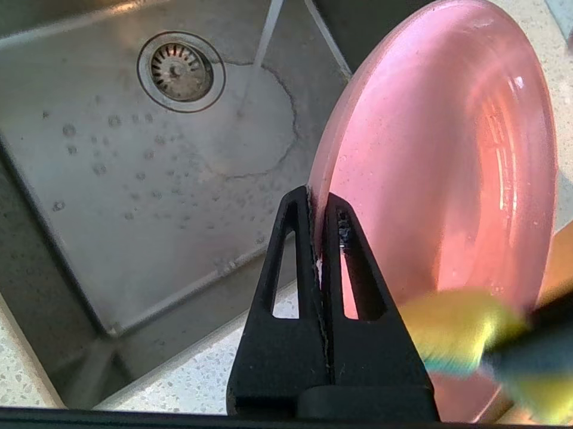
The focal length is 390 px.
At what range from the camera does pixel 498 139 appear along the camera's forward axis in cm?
20.8

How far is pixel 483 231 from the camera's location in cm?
21.5

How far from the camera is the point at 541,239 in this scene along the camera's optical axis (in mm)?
211

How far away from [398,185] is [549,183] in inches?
3.65

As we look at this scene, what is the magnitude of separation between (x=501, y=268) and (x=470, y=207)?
39 mm

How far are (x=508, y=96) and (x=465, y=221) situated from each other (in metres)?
0.066

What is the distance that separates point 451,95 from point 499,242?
88 mm

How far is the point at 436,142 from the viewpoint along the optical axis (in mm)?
189

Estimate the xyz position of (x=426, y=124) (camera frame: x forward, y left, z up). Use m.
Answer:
(0.183, -0.065, 0.042)

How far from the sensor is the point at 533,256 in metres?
0.212

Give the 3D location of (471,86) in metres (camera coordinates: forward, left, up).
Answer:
(0.190, -0.088, 0.062)

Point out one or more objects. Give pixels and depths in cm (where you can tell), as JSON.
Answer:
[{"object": "sink", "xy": [129, 179]}, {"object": "pink plate", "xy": [439, 167], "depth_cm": 19.5}, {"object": "yellow sponge", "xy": [451, 333]}, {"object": "drain strainer", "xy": [181, 71]}]

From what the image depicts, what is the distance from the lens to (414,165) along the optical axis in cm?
18.4

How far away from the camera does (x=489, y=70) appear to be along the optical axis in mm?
187

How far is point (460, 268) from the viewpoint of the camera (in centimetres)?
21.0
